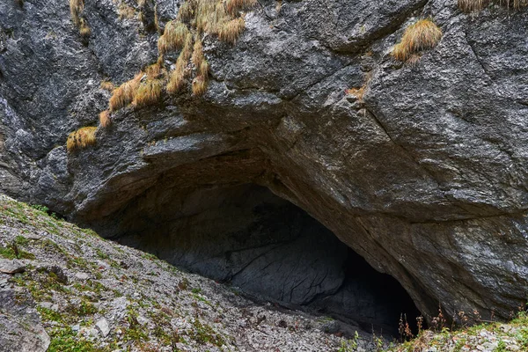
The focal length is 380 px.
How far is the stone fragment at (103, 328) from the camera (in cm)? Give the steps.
Edge pixels: (98, 319), (108, 334)
Actual size ≈ 26.9 cm
Apparent size = √((108 − 98)² + (334 − 319)²) = 18 px
Depth = focal length × actual size ÷ apparent size = 380 × 26.9 ÷ 18 = 567.9 cm
